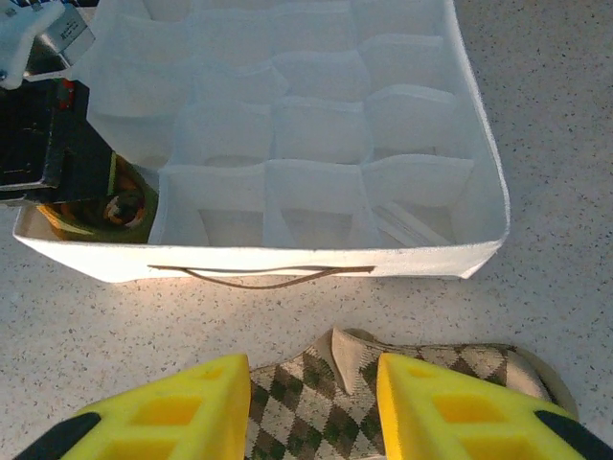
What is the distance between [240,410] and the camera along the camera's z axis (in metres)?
0.084

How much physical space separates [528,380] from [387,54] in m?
0.297

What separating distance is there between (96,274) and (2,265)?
13.1cm

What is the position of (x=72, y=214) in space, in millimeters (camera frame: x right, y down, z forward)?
(-165, -14, 260)

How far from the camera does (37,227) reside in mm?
267

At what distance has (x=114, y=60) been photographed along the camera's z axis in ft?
1.102

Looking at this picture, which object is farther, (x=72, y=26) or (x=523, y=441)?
(x=72, y=26)

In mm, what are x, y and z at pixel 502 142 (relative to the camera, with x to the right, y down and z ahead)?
(194, -92, 372)

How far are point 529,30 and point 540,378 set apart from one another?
0.388 meters

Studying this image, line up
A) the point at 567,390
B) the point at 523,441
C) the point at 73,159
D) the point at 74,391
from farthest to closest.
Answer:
the point at 74,391, the point at 567,390, the point at 73,159, the point at 523,441

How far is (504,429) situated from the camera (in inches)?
2.29

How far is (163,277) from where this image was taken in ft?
1.124

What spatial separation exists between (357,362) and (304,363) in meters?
0.042

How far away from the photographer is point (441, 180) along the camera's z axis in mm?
279

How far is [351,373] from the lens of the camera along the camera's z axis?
279 millimetres

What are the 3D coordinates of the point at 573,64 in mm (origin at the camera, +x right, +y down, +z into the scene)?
(289, -184, 404)

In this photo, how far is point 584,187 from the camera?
34.3 centimetres

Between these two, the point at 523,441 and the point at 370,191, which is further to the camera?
the point at 370,191

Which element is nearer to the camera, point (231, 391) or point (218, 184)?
point (231, 391)

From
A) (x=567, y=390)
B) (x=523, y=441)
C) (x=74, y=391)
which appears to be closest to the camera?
(x=523, y=441)

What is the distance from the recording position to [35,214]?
0.267 metres

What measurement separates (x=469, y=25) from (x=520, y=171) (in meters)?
0.207

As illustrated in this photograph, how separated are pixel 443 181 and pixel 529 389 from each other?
16.0 cm
